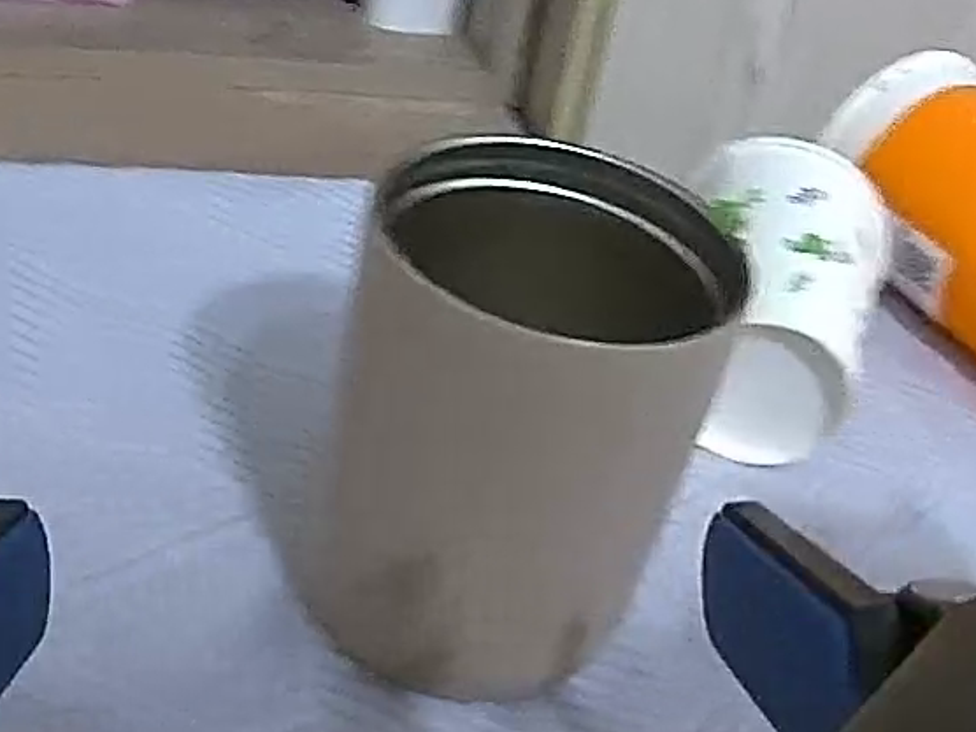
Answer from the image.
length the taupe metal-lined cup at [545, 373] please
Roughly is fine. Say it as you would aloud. Twelve centimetres
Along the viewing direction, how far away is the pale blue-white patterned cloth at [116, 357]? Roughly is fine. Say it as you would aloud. Thirty-five centimetres
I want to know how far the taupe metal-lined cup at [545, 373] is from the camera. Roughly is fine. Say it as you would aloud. Twenty-two centimetres
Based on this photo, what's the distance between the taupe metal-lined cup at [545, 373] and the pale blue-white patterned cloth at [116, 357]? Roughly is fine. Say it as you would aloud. Sixteen centimetres
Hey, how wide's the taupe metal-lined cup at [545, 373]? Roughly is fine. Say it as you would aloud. Seven centimetres
